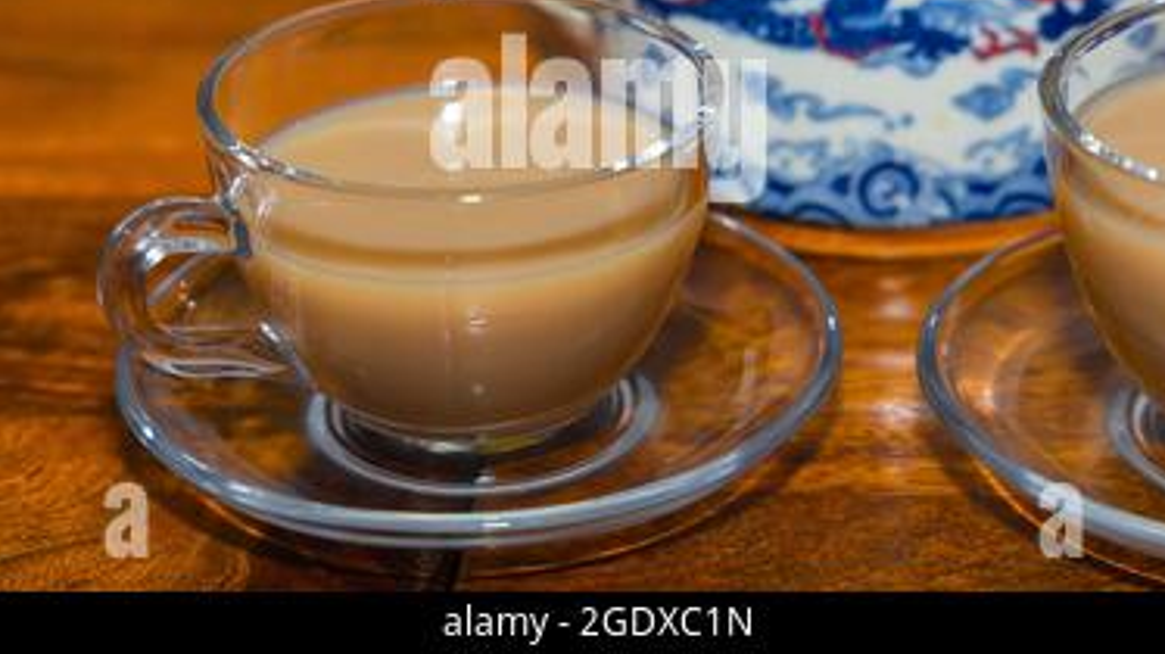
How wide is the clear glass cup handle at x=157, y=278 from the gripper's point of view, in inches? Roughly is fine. Approx. 1 inch
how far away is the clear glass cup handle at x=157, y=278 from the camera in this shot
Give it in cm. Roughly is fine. Approx. 76 centimetres
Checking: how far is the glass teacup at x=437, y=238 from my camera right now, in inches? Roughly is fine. Approx. 27 inches
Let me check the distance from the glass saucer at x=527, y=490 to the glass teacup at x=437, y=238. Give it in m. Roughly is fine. Approx. 0.05 metres
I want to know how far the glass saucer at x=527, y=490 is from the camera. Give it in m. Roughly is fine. Approx. 0.69 metres
